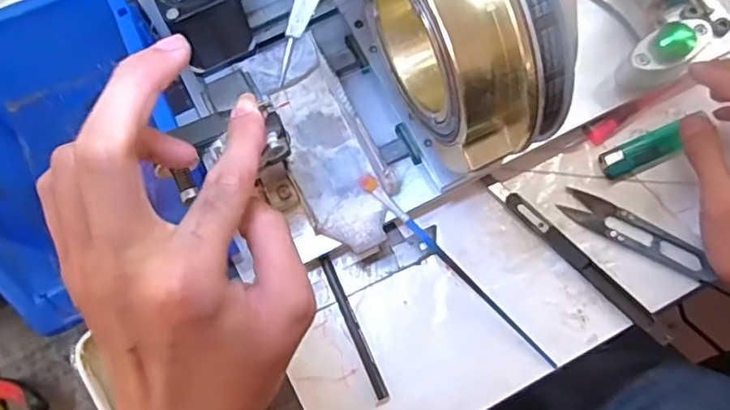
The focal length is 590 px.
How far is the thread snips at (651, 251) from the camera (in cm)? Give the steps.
Opposite edges: (557, 204), (717, 281)
Actual span across the view ≈ 11.4 cm
Span in pixels = √((717 − 557)² + (281 − 204)²) = 178 px
Depth = focal length × actual span ÷ span in pixels = 590 × 11.4 ÷ 178 = 37.8 cm
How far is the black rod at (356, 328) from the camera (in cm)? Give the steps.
Opposite edges: (323, 255), (385, 400)
Actual span across the view ≈ 9.7 cm
Span in pixels = √((385 − 323)² + (400 − 255)²) = 158 px
Depth = focal length × actual span ÷ span in pixels = 590 × 9.7 ÷ 158 = 36.2 cm
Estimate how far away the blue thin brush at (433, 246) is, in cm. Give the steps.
Opposite edges: (362, 176), (553, 367)
Actual span across the view ≈ 16.7 cm
Span in pixels = √((553 − 362)² + (367 − 176)²) = 270 px
Depth = focal length × actual span ÷ span in pixels = 590 × 16.7 ÷ 270 = 36.5 cm
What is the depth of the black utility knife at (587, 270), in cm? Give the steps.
Opposite edges: (484, 176), (669, 342)
Actual span across the view ≈ 15.9 cm
Span in pixels = √((669 − 484)² + (342 − 176)²) = 249 px
Depth = focal length × actual span ÷ span in pixels = 590 × 15.9 ÷ 249 = 37.7 cm
